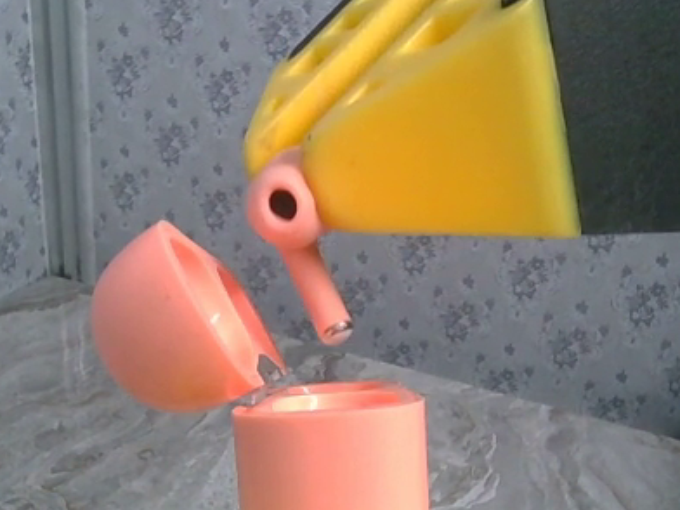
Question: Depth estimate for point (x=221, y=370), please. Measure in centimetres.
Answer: 7 cm

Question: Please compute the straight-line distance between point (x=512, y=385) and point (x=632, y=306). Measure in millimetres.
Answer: 150 mm

